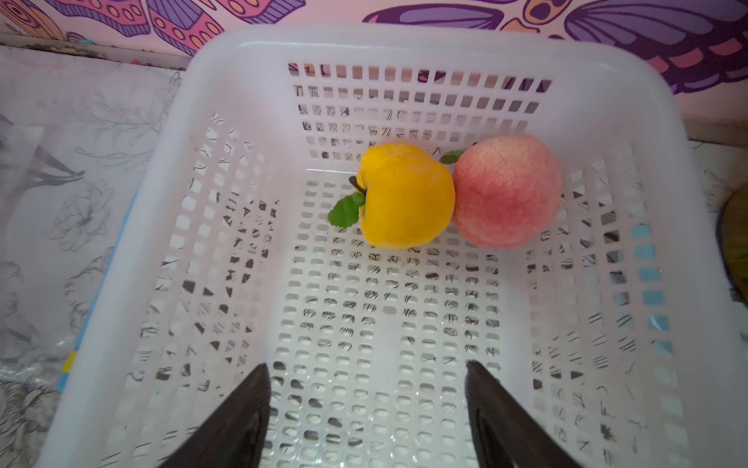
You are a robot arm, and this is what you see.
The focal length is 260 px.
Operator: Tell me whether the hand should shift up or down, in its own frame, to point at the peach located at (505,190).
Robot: Up
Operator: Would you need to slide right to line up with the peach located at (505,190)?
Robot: Yes
